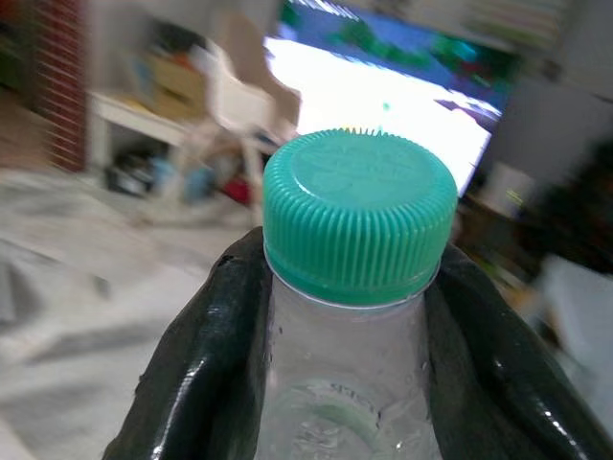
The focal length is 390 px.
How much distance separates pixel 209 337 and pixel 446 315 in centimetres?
3.9

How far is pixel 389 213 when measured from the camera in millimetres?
61

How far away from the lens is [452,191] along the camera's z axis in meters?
0.068

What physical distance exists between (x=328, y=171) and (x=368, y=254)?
1.7cm

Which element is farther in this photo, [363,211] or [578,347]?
[578,347]

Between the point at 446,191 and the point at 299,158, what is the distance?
0.027 m

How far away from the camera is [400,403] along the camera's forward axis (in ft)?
0.264

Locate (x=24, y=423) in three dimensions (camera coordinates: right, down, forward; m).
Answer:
(-0.606, 0.427, 0.841)

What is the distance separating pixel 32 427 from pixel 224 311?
1.054 meters

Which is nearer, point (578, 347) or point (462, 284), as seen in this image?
point (462, 284)

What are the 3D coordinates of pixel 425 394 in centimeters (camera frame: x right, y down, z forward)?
(2.4, 3.4, 7.8)

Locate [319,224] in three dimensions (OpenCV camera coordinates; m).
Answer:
(0.002, 0.000, 0.061)

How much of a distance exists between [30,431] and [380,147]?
1.069 meters

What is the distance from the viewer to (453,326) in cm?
6.4

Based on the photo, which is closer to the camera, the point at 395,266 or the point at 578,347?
the point at 395,266

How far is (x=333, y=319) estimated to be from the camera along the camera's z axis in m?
0.071

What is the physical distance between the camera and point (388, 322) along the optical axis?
0.232ft

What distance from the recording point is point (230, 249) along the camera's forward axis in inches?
2.94

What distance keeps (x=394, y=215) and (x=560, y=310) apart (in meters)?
1.102

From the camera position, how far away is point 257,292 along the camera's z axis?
2.57 inches

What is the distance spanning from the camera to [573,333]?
87.3cm
